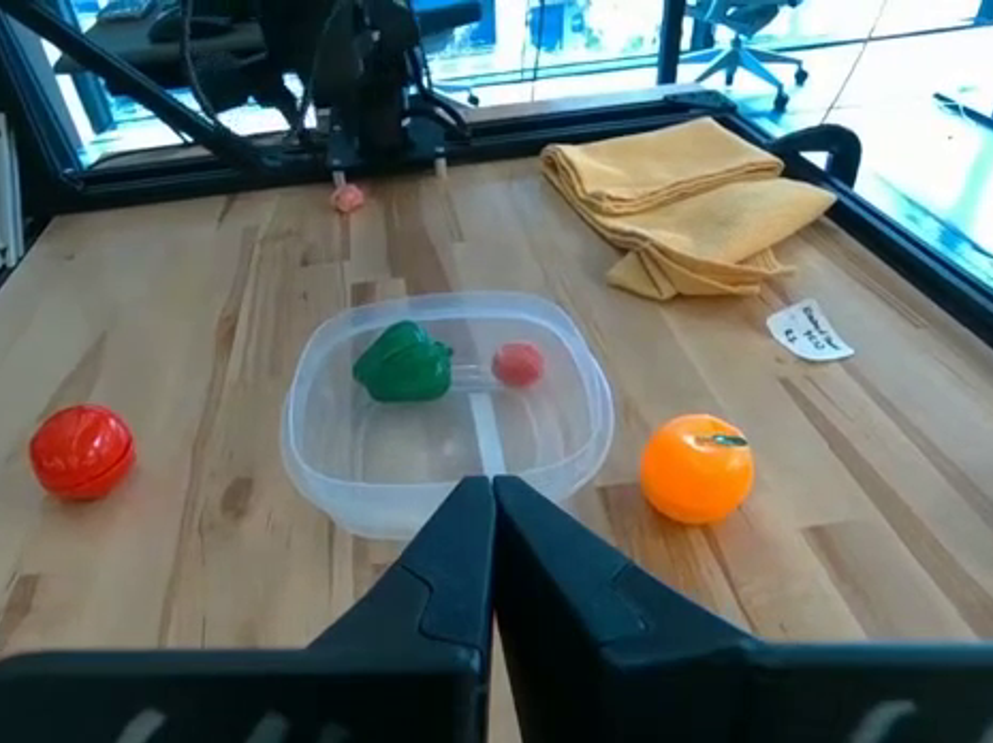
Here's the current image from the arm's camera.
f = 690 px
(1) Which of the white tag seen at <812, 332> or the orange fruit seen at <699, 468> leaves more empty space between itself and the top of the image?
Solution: The orange fruit.
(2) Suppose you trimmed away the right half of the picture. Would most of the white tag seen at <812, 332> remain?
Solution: No.
